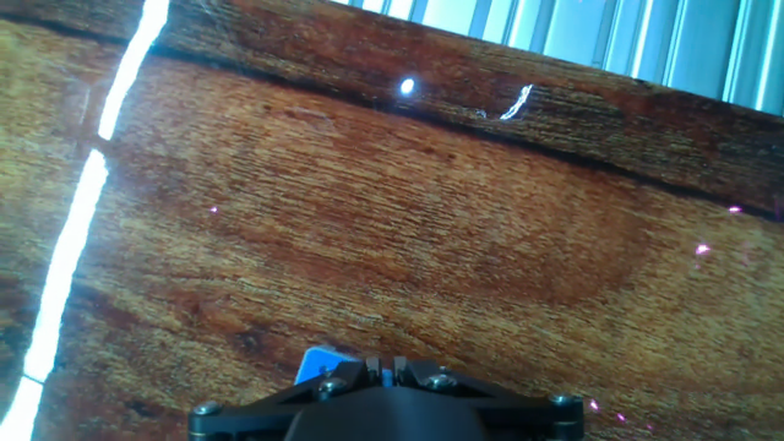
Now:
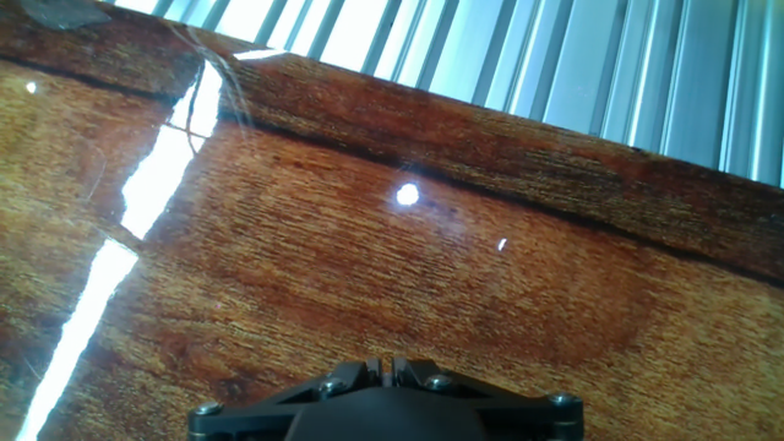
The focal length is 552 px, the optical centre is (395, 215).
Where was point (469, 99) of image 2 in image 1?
[466, 29]
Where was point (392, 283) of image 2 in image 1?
[393, 234]
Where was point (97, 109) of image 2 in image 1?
[72, 61]
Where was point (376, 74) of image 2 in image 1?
[365, 6]
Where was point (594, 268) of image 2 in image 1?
[592, 210]
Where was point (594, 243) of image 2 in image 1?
[593, 183]
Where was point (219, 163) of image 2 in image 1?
[208, 116]
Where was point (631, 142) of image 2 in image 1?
[635, 71]
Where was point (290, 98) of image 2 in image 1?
[276, 38]
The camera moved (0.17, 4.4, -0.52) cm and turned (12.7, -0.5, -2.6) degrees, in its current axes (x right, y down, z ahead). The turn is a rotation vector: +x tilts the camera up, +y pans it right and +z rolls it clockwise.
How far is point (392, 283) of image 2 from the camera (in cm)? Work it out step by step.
Match in image 1: (393, 234)
Lens distortion: small
Corrected for the turn = (393, 234) rotated by (-12.7, 0.5, 2.6) degrees = (394, 359)
Parallax in y = 359 - 283 = 76 px
Pixels from centre = 359 - 215 = 144 px
Depth = (focal length * move down - pixels from centre * move ahead) / parallax = (552 * 4.4 - 144 * (-0.52)) / 76 = (2428.8 - (-74.88)) / 76 = 2503.68 / 76 = 32.9 cm
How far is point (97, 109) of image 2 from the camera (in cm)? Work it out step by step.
Match in image 1: (72, 61)
Lens distortion: small
Corrected for the turn = (72, 61) rotated by (-12.7, 0.5, 2.6) degrees = (95, 174)
Parallax in y = 174 - 109 = 65 px
Pixels from centre = 174 - 215 = -41 px
Depth = (focal length * move down - pixels from centre * move ahead) / parallax = (552 * 4.4 - (-41) * (-0.52)) / 65 = (2428.8 - 21.32) / 65 = 2407.48 / 65 = 37.0 cm
